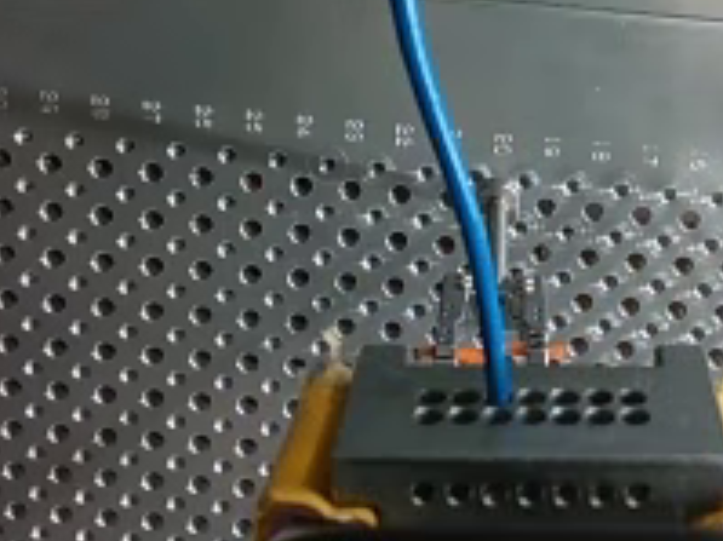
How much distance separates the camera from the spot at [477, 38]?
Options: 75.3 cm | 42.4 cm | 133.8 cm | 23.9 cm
42.4 cm
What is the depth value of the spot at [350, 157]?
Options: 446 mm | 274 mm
446 mm
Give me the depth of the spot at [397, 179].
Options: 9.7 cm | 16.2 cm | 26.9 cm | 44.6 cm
44.6 cm
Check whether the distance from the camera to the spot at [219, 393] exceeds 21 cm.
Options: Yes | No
Yes
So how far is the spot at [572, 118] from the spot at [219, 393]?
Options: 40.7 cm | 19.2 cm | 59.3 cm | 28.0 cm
19.2 cm
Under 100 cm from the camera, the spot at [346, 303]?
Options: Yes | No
Yes
